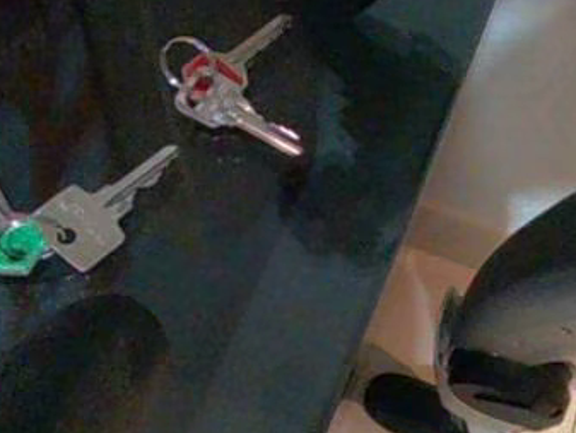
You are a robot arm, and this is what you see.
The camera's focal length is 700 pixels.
Query: Does the camera see the spot at (65, 137) from a shorter distance than the spot at (272, 401)?
Result: No.
Query: What's the depth of the spot at (361, 81) in this frame? A rough figure will do.
Result: Approx. 25 centimetres.
Query: Distance from the spot at (33, 98) to the spot at (74, 271)? A rough figure will do.
Result: Approx. 7 centimetres.
Query: How far is the spot at (361, 81) from the spot at (137, 385)? A rough figure will do.
Result: Approx. 18 centimetres.
Query: how far away is the spot at (33, 98) from the camera in this shot
A rough figure will do.
Result: Approx. 25 centimetres.
Query: Can you tell how far the spot at (506, 308) is from the camera? A rough figure will do.
Result: Approx. 39 centimetres.
